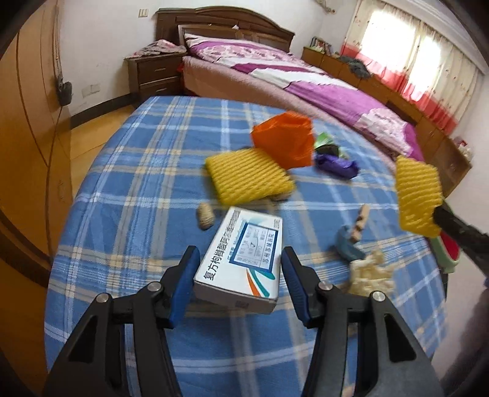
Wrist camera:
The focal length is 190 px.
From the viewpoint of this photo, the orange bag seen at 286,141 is 8 inches away.
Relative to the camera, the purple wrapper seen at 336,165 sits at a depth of 10 inches.
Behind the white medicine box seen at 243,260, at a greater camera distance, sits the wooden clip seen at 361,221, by 4 inches.
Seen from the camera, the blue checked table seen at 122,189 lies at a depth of 7 inches.
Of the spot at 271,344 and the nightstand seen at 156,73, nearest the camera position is the spot at 271,344.
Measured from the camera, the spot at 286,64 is 56 inches away.
